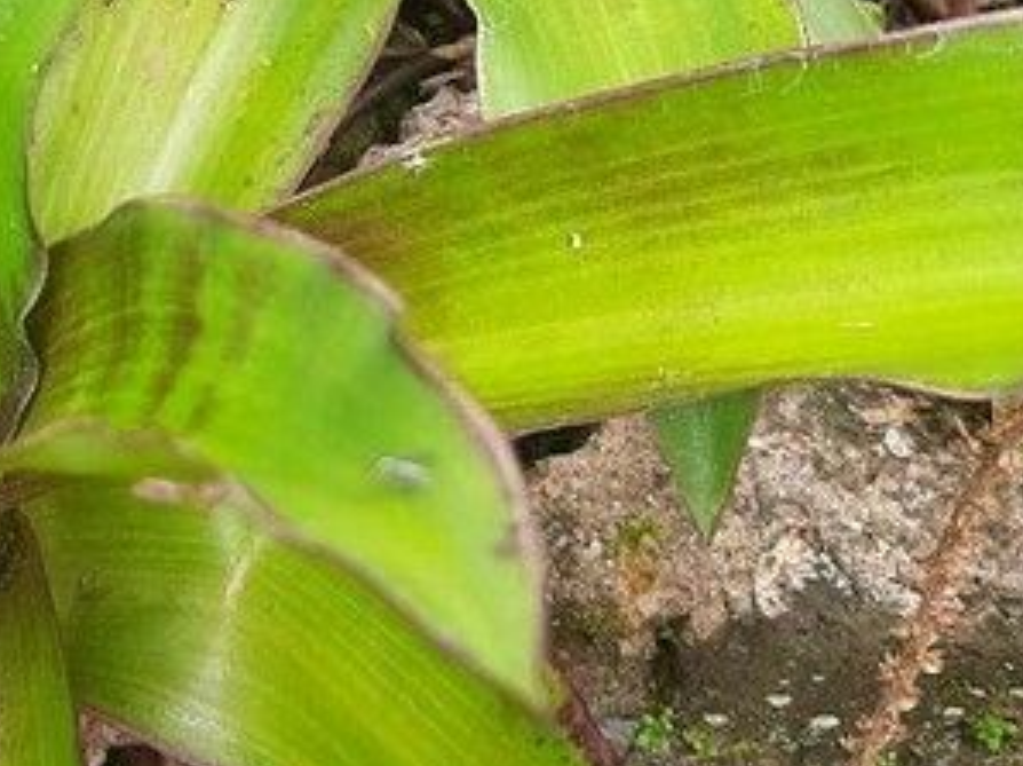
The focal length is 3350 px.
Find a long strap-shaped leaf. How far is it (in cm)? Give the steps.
Position in the image: (269, 424)
Edges: (49, 300), (537, 568)
Size in the image = sqrt((537 - 49)**2 + (568 - 300)**2) = 557 px
True size ~ 11.0 cm
Depth = focal length * true size / size in the image = 3350 * 11.0 / 557 = 66.2 cm
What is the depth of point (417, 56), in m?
1.014
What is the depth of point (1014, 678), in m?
0.939
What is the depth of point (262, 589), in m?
0.828
